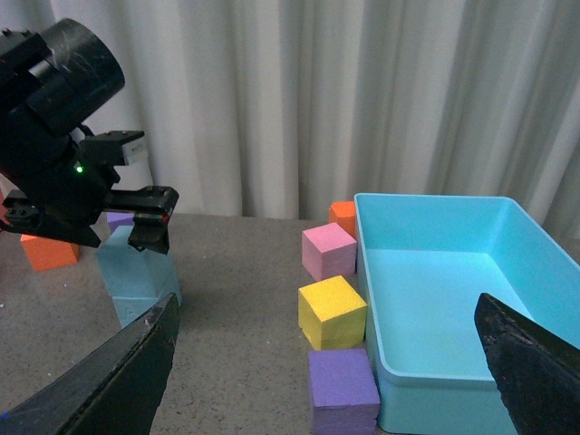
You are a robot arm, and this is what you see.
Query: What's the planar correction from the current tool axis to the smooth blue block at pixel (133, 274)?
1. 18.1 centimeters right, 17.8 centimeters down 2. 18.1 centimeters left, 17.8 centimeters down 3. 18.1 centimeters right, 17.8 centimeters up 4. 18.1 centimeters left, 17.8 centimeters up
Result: 2.
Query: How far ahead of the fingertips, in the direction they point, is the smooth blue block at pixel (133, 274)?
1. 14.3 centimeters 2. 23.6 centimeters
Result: 2.
